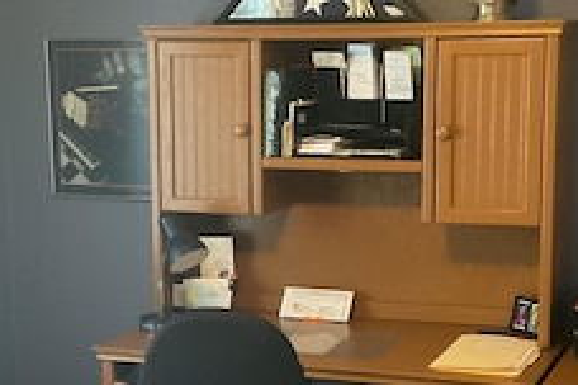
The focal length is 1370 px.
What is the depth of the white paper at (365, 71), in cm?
376.0
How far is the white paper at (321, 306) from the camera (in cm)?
405.1
